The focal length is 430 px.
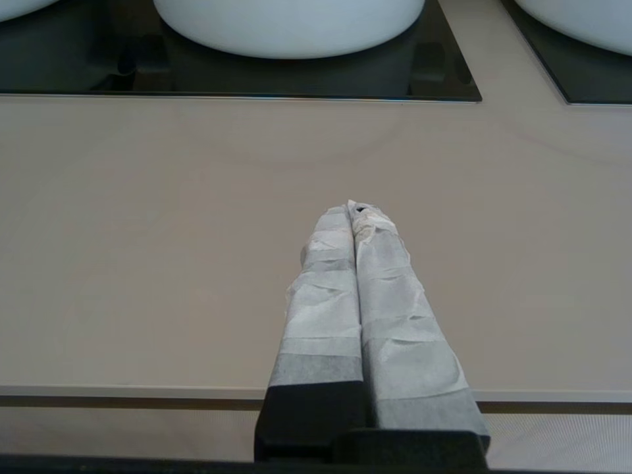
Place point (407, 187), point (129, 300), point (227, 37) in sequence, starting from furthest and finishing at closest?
point (227, 37) → point (407, 187) → point (129, 300)

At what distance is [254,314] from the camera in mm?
248

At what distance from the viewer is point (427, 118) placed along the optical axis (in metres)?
0.37

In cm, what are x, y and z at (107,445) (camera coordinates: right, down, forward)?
(-10.8, 10.8, 21.7)

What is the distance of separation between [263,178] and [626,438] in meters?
0.27

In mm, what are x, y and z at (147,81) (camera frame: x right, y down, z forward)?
(-159, -146, 396)

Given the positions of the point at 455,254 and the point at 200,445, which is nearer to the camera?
the point at 200,445

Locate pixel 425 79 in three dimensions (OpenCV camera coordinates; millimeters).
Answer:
(105, -151, 404)

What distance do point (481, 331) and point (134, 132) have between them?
0.30 metres

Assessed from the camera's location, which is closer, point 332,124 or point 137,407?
point 137,407

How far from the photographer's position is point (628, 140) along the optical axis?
0.35m

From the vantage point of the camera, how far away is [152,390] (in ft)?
0.72

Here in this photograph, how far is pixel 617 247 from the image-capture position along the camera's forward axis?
0.28 m

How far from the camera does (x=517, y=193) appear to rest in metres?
0.31

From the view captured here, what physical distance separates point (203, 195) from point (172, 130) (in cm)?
8.4

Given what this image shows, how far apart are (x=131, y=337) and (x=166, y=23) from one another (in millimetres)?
356

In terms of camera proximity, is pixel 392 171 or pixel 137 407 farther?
pixel 392 171

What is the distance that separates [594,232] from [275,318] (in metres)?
0.23

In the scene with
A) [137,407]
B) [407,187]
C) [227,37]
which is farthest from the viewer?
[227,37]

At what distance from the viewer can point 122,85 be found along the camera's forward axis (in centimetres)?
39.1

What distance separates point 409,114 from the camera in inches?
14.59

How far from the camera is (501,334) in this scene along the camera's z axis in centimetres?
24.2

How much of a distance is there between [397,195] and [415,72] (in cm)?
17.0
